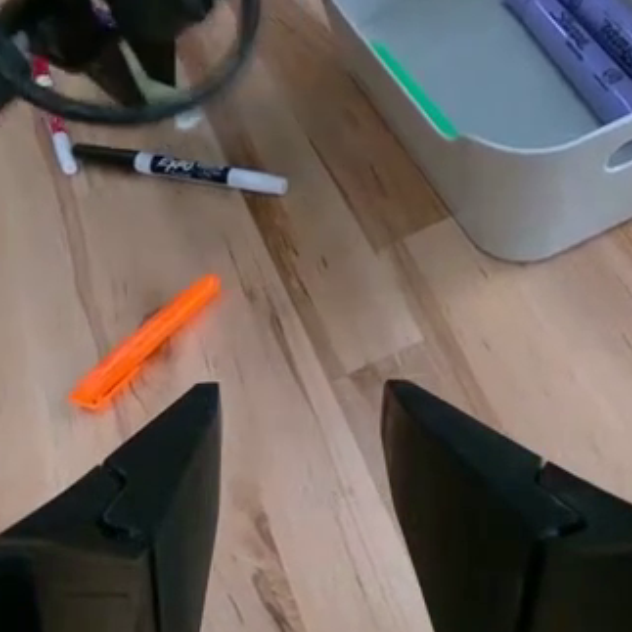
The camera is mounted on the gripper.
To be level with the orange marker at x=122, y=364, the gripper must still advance 17 centimetres.
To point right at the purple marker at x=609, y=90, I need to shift 15 centimetres to the right and 4 centimetres up.
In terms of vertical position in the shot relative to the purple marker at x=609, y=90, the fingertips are further down.
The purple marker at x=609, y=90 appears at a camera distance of 27 centimetres.
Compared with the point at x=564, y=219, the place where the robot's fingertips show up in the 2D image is lower.
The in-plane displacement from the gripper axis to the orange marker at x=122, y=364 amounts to 7 centimetres to the left and 8 centimetres down.
